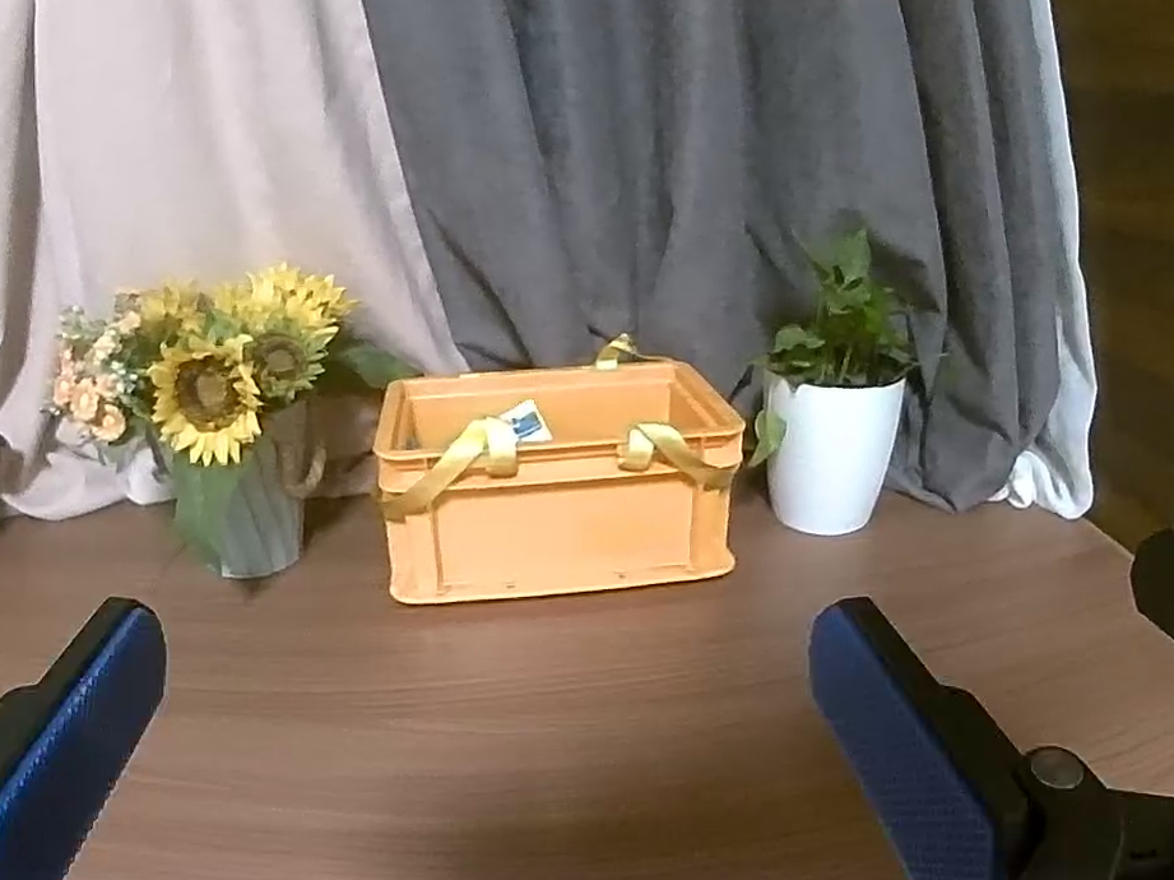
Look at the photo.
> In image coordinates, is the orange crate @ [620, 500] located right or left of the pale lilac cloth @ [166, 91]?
right
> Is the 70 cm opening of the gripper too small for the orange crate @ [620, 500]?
no
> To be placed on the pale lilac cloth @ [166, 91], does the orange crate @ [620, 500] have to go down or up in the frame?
up
